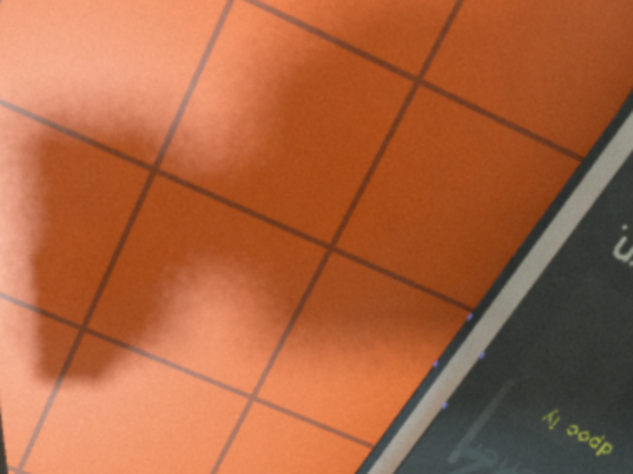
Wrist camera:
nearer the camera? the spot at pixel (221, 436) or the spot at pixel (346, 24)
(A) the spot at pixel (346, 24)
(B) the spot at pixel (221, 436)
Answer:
(A) the spot at pixel (346, 24)
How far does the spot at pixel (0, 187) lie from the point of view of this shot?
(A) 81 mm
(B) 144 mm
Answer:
(B) 144 mm
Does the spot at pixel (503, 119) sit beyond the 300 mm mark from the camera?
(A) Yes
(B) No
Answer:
(B) No
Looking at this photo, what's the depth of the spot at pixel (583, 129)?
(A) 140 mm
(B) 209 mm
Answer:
(A) 140 mm
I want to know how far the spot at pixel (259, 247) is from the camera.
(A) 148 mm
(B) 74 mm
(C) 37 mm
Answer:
(A) 148 mm
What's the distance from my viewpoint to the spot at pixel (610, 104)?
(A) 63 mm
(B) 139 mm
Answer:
(B) 139 mm
